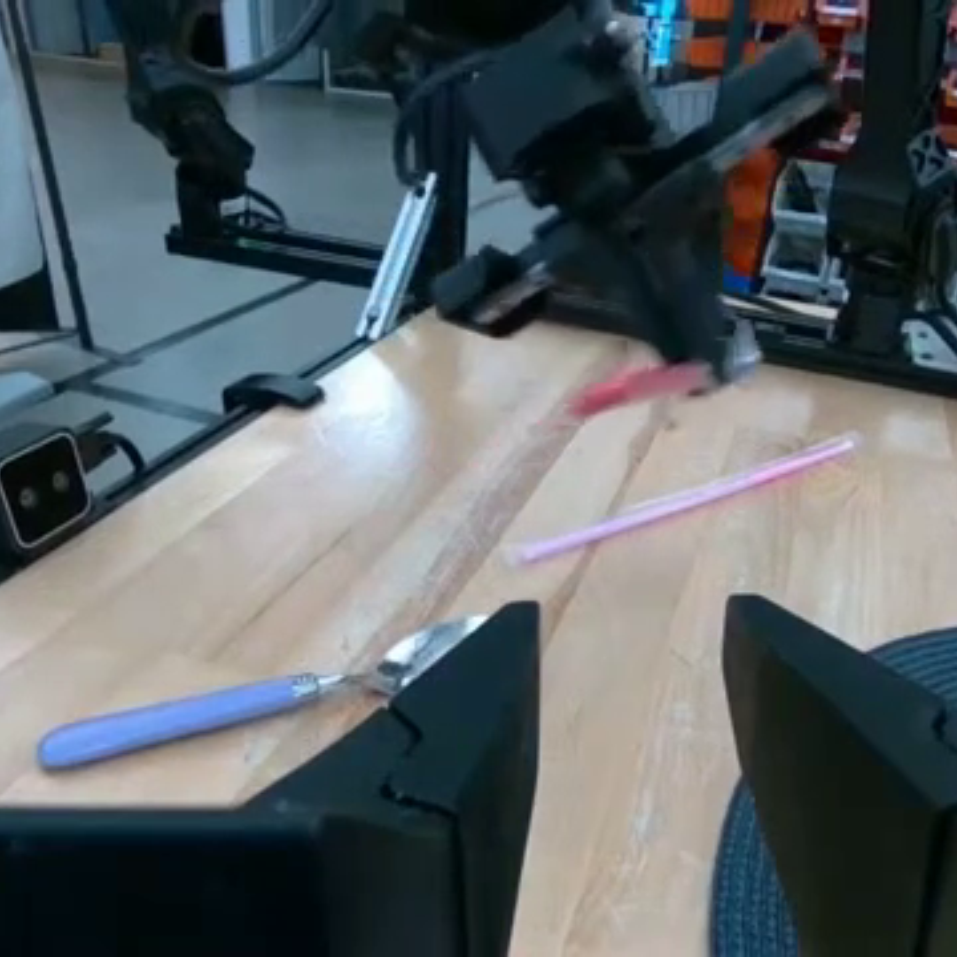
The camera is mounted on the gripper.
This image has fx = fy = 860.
distance, fingertips to the pale blue translucent handle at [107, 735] = 25.6 cm
